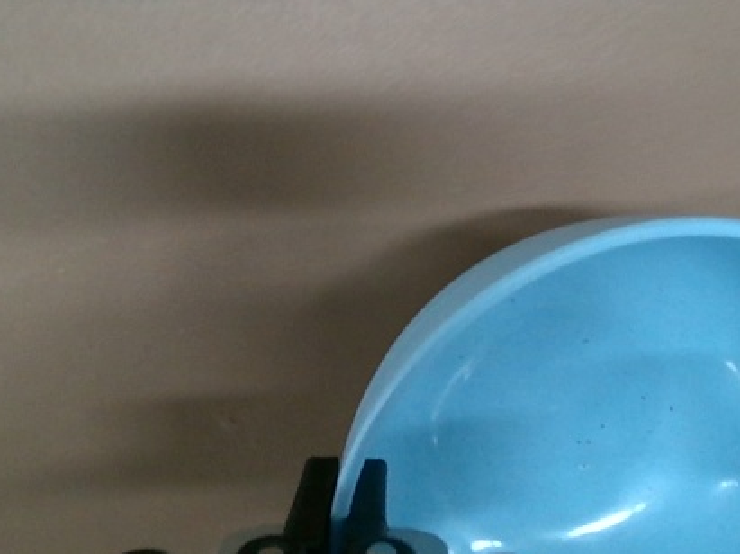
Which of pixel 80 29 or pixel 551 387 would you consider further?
pixel 551 387

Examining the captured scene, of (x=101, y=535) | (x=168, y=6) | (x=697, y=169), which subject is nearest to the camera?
(x=168, y=6)

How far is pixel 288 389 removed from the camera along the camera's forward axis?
0.196m

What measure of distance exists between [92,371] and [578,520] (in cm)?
14.1

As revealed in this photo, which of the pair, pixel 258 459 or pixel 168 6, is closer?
pixel 168 6

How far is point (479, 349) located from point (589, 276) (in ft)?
0.111

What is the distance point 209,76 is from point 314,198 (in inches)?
1.55

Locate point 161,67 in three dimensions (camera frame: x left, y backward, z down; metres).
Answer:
(0.050, -0.167, -0.051)

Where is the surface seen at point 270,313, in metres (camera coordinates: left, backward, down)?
(0.026, -0.188, 0.010)

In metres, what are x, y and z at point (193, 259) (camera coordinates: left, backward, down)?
(0.046, -0.182, -0.005)

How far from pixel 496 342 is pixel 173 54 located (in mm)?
108

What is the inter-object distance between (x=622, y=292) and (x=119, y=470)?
14.6 cm

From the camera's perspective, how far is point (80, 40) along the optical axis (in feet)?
0.536

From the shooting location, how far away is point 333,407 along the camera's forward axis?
0.198 m

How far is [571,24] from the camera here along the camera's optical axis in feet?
0.556

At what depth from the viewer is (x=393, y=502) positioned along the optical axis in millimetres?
182

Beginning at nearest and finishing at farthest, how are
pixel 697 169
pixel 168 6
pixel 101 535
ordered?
pixel 168 6
pixel 697 169
pixel 101 535

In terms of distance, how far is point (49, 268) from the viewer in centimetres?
18.1

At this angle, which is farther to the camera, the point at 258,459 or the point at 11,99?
the point at 258,459

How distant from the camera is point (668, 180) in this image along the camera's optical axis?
184 mm

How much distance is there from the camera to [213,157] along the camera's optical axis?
174 mm

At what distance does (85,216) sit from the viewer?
177mm

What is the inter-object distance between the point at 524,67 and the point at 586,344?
0.074 meters
